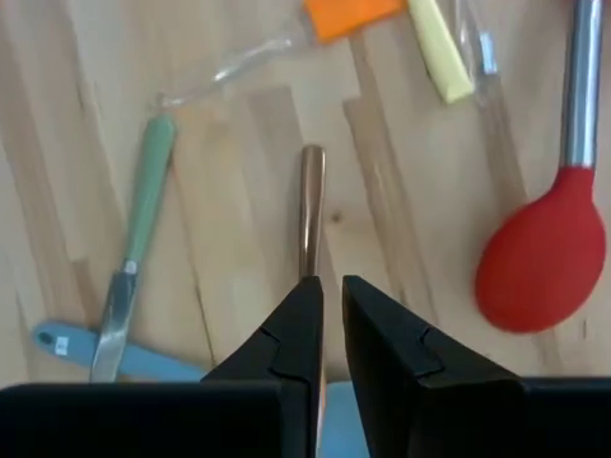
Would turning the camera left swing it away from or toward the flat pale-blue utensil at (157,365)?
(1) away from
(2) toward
(2) toward
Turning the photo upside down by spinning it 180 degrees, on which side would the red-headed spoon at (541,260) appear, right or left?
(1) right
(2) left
(2) left
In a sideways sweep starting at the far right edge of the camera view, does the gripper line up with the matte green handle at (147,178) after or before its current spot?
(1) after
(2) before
(1) after
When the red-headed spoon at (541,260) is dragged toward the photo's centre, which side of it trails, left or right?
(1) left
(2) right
(2) right
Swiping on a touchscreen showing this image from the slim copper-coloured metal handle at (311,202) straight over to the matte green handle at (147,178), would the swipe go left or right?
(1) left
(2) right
(1) left
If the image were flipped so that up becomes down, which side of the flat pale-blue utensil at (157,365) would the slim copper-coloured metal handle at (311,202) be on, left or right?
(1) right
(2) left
(1) right
